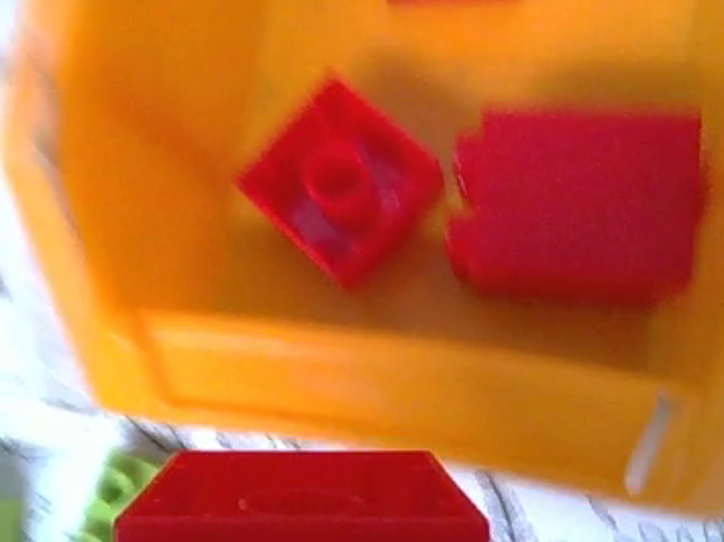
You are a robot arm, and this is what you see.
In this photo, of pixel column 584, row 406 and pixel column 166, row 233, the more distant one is pixel column 166, row 233.
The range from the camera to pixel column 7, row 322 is 6.1 inches.
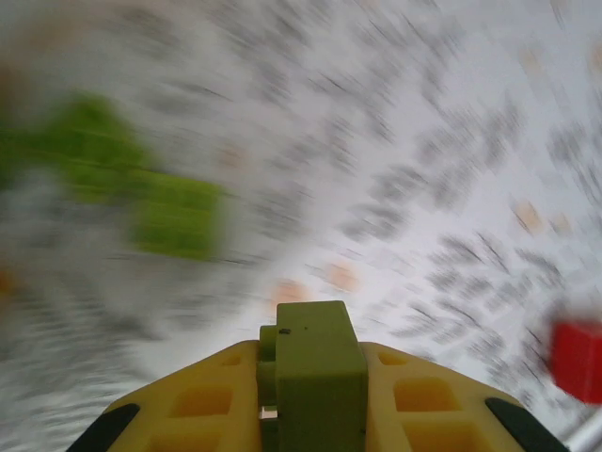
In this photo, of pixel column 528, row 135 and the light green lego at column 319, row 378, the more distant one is pixel column 528, row 135.
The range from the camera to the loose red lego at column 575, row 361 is 6.8 inches.
